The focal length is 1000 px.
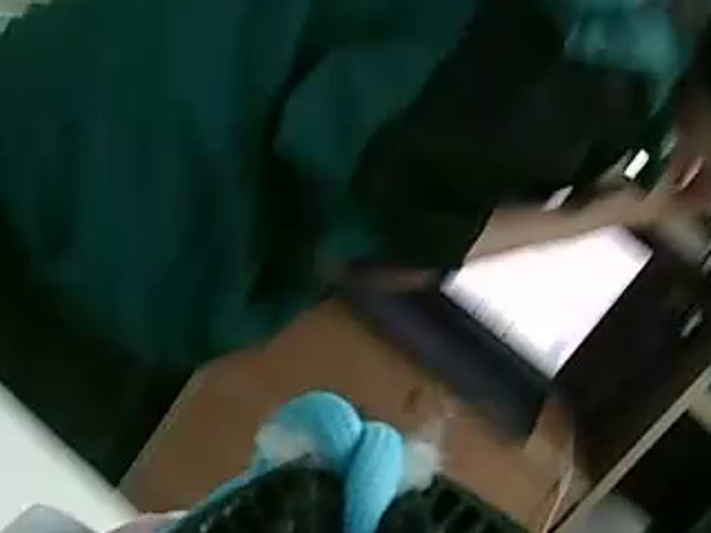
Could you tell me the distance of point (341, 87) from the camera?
836 millimetres

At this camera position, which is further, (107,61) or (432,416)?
(432,416)

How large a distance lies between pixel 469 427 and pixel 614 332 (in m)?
0.389

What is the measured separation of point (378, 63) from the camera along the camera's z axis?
0.828 metres

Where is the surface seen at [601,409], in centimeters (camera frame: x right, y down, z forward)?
(42.1, 24.5, 168.6)

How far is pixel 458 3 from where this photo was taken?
2.655 feet

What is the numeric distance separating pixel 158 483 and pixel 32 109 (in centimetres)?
74.7

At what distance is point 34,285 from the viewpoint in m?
0.995

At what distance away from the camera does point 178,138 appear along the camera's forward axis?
35.44 inches

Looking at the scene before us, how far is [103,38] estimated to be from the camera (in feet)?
2.997

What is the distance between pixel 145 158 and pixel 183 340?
0.195 metres

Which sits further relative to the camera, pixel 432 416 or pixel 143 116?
pixel 432 416

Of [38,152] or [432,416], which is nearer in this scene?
[38,152]

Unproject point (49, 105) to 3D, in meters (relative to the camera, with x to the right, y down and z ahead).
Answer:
(-0.275, -0.144, 0.935)

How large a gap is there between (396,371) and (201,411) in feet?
0.989

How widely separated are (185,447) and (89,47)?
744 mm

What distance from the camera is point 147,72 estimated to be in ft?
2.932

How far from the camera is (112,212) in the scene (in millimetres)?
939

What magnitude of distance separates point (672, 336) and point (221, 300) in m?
0.938

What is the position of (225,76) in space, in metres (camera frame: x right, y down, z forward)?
(-0.110, -0.161, 0.876)

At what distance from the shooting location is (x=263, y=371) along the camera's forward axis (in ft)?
4.746
